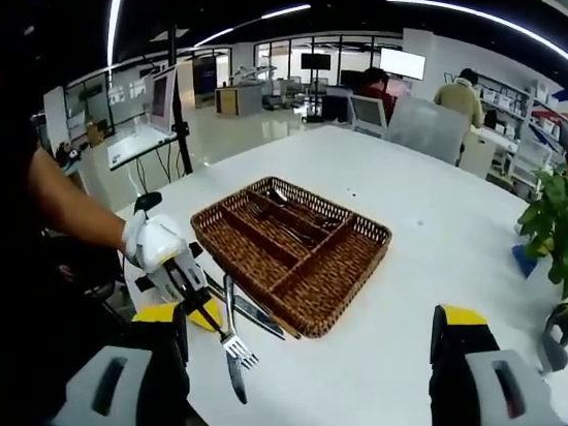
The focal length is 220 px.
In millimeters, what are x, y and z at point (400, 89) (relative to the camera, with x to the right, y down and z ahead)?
(1595, -1761, 2397)

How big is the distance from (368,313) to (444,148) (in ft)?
3.32

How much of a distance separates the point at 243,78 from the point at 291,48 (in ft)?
6.39

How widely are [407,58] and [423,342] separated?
10.646ft

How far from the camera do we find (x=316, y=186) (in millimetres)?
642

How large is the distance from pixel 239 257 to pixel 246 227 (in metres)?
0.07

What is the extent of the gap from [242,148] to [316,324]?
10.925 feet

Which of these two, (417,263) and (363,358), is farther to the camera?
(417,263)

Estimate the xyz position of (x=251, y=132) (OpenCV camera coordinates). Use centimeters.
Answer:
(-64.5, -152.5, 395.5)

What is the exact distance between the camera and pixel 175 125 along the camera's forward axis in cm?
79.4

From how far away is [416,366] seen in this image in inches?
8.80

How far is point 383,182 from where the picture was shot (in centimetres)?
65.7

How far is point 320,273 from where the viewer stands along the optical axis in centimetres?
38.6

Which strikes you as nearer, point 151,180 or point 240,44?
point 151,180

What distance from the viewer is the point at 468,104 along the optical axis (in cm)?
133.3

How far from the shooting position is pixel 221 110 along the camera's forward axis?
5.32 metres

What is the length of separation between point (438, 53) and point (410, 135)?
474.3 centimetres

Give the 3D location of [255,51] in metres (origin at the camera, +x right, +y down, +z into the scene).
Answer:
(-1.124, -5.450, 5.876)

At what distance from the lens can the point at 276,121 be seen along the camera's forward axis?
4.59 meters

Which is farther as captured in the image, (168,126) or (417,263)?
(168,126)

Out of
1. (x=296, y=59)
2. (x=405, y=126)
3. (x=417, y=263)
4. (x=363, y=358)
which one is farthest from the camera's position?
(x=296, y=59)

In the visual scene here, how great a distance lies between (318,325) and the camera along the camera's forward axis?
0.27 meters

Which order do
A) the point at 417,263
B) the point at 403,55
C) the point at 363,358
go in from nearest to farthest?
the point at 363,358 → the point at 417,263 → the point at 403,55
